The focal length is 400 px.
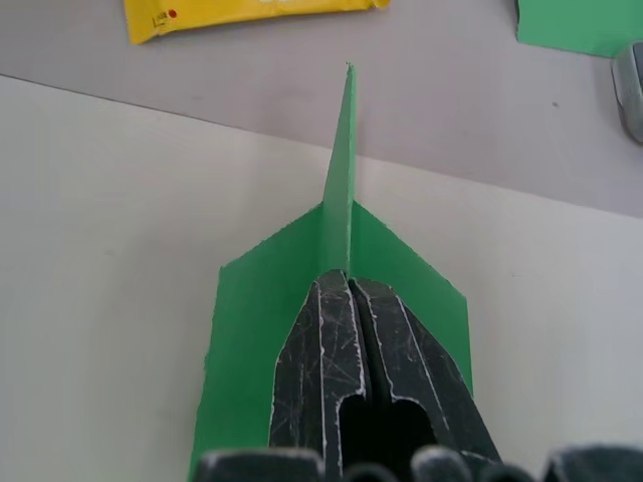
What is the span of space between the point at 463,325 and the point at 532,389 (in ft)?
0.099

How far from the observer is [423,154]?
0.169 m

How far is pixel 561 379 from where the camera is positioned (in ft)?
0.443

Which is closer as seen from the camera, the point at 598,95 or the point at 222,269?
the point at 222,269

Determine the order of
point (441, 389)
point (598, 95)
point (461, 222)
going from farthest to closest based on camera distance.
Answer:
point (598, 95)
point (461, 222)
point (441, 389)

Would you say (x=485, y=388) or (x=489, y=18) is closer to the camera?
(x=485, y=388)

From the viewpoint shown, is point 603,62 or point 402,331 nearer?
point 402,331

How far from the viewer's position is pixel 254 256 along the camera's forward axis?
13.6 centimetres

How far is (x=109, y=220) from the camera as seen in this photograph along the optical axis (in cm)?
13.4

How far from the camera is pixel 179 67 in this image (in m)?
0.166

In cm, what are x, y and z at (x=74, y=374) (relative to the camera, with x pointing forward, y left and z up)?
(11.3, 7.2, -3.9)

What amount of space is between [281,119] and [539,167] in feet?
0.382

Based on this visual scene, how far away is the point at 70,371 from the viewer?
113mm

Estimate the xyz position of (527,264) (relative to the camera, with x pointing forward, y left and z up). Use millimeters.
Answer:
(153, -80, -10)

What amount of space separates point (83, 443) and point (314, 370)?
0.086 meters

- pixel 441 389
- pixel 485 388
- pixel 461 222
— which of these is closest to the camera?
pixel 441 389

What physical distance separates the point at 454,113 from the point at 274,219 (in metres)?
0.101

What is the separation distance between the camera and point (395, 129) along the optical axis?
0.565 ft

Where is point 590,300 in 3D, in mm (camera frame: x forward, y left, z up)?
(151, -103, -24)

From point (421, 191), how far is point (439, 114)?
0.147ft

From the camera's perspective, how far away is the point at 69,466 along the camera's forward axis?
10.4cm

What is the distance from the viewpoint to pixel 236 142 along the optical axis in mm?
156

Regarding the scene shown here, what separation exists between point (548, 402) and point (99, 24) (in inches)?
9.01
